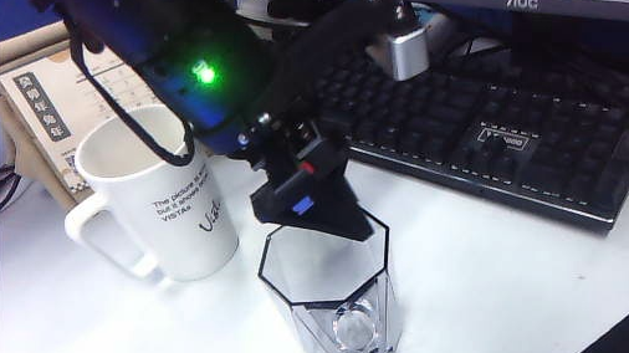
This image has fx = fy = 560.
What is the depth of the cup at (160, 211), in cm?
43.9
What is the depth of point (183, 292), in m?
0.462
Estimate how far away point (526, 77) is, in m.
0.522
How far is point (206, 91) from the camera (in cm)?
27.1
